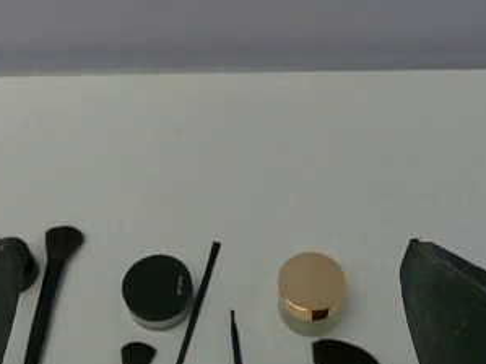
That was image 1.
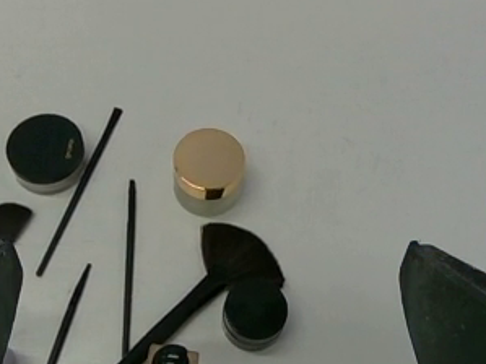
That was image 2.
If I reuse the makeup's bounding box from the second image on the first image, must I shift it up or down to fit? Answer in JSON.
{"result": "down"}
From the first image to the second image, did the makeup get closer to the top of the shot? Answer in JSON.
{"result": "yes"}
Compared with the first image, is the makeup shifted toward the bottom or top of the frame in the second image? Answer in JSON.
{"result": "top"}
